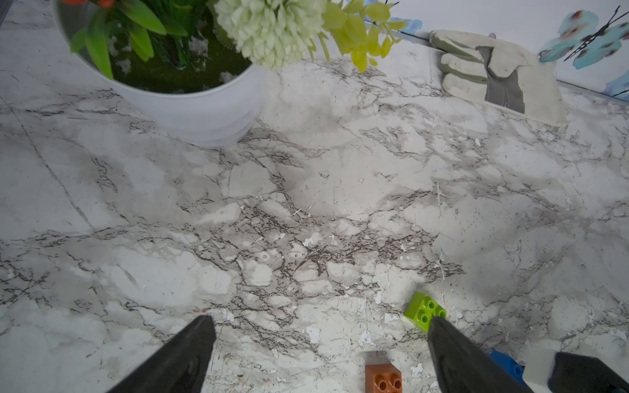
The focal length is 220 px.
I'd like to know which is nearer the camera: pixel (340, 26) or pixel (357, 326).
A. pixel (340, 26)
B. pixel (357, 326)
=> A. pixel (340, 26)
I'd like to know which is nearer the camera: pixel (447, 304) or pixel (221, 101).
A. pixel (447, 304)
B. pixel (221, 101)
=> B. pixel (221, 101)
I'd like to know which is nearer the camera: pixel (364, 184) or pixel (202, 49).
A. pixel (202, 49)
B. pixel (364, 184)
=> A. pixel (202, 49)
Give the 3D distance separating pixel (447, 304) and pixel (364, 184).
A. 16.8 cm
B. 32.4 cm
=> A. 16.8 cm
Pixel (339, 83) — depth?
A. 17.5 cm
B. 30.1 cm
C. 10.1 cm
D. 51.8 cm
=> B. 30.1 cm
